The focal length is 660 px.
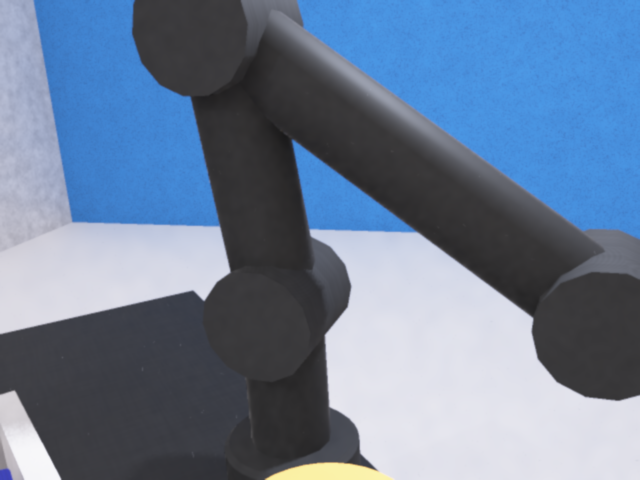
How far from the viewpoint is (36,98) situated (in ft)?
12.488

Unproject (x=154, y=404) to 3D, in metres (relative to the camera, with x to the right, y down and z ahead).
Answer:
(-0.153, 0.152, 0.605)

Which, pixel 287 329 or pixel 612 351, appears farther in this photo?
pixel 287 329

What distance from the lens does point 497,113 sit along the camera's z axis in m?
3.169

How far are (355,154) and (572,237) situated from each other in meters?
0.131

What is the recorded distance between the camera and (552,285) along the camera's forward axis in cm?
36.4

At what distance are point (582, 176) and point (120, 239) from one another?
96.72 inches

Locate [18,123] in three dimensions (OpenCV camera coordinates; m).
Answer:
(-1.691, -0.653, 3.681)

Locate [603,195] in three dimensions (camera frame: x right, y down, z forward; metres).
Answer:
(1.353, -0.212, 3.132)

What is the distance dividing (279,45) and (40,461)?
0.839 ft

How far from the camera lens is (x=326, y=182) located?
3541 mm

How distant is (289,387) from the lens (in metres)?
0.441

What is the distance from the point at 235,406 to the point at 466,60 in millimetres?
2848

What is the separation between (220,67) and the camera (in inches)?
14.67

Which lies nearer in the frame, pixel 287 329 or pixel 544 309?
pixel 544 309

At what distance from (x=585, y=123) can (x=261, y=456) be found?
117.42 inches

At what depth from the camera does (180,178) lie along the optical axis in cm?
380.8

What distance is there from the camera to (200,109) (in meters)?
0.403

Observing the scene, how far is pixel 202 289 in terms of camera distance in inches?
111.96

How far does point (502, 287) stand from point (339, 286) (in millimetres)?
119
